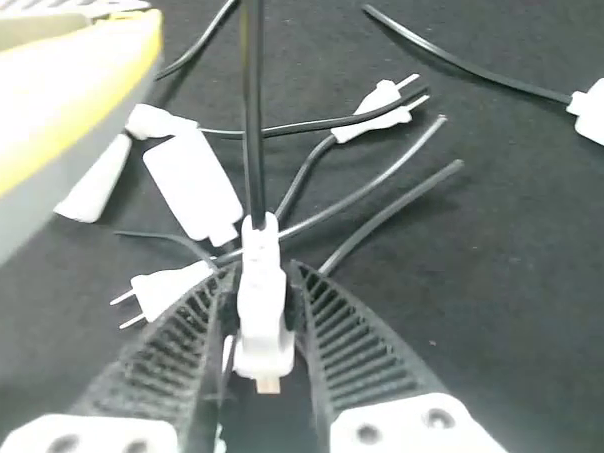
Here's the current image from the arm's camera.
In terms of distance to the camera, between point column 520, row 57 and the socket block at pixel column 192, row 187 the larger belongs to point column 520, row 57.
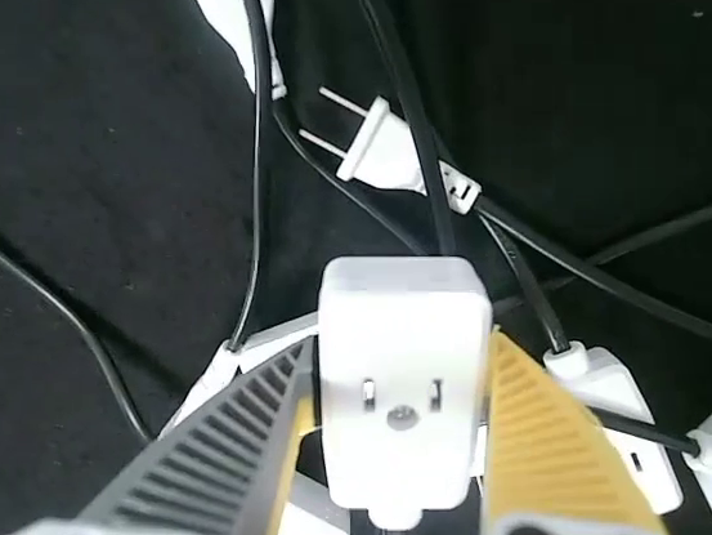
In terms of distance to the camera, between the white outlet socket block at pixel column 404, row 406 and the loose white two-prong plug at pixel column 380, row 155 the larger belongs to the loose white two-prong plug.
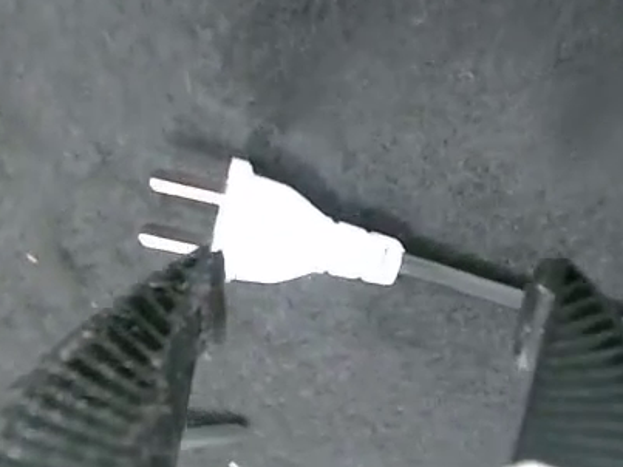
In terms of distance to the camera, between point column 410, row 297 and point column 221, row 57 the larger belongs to point column 410, row 297.
